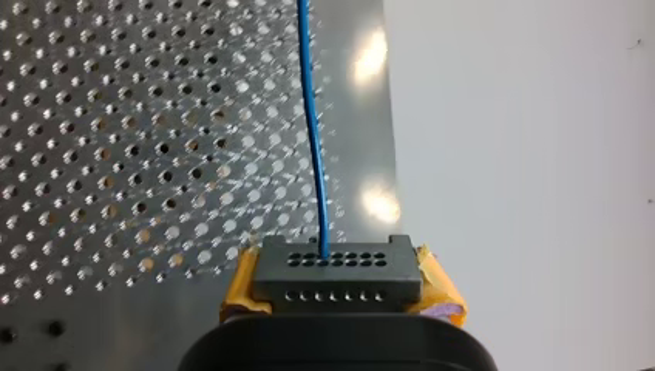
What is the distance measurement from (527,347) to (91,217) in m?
0.380

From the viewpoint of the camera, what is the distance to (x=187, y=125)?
1.092 ft

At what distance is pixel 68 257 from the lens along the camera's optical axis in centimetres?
32.1

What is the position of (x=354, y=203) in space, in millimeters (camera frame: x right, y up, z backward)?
(19, -4, -357)

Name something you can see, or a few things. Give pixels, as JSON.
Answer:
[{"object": "half-hidden connector", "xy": [337, 271]}]

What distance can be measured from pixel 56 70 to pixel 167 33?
0.257 ft

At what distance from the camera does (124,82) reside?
324 millimetres

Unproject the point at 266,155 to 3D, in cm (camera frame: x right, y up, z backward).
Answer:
(-4.7, 3.2, -34.5)

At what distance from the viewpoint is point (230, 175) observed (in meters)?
0.339

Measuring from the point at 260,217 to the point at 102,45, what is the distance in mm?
160

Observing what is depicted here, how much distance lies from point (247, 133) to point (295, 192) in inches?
2.19

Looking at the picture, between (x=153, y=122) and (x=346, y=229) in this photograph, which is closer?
(x=153, y=122)

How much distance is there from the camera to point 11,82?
312 millimetres

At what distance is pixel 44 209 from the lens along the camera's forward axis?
12.50 inches

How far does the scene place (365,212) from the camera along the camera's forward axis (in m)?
0.359

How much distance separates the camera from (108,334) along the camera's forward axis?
0.327m

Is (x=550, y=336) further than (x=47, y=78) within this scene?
Yes
